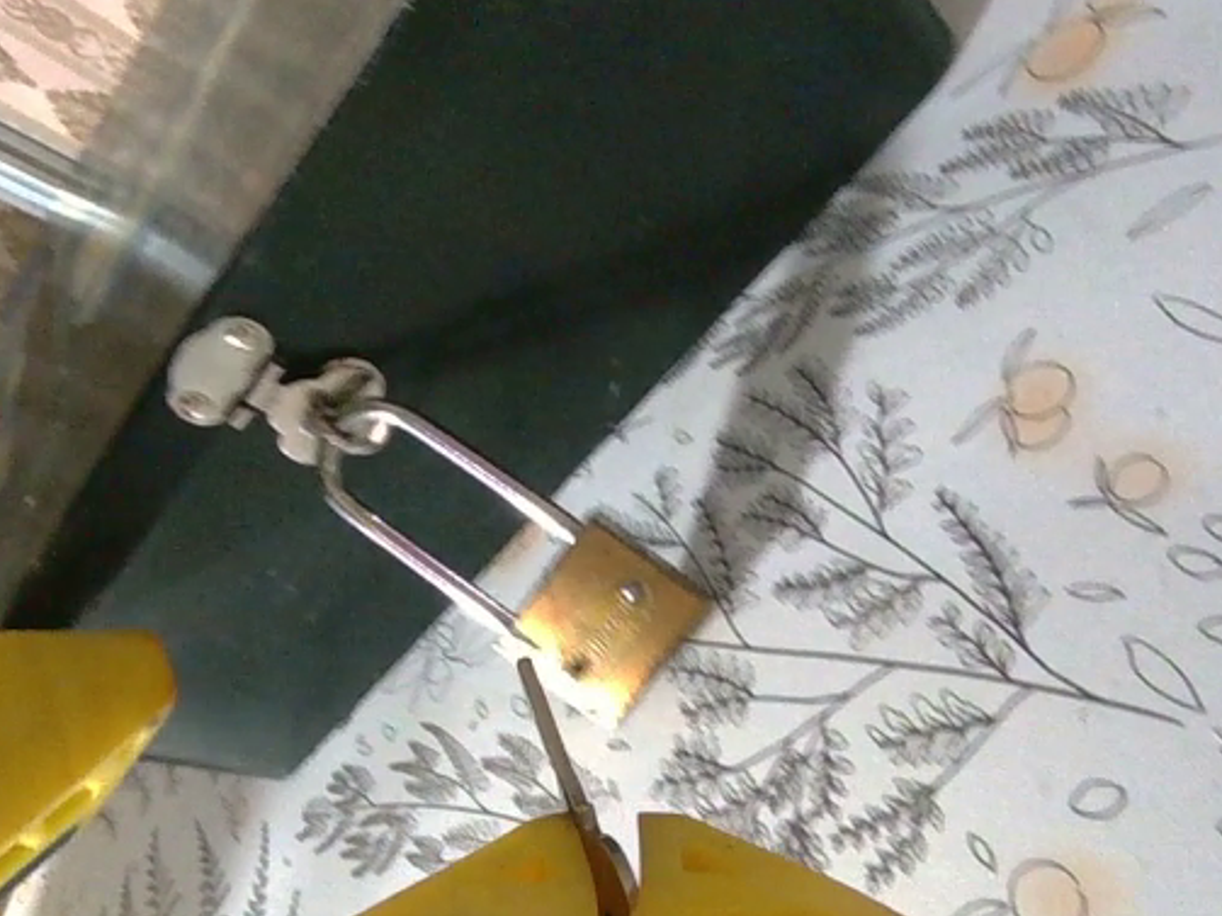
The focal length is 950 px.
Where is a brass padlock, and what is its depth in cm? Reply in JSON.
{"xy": [608, 611], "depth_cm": 16.7}
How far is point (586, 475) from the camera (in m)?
0.205
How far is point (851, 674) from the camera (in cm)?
14.6
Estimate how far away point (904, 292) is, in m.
0.161
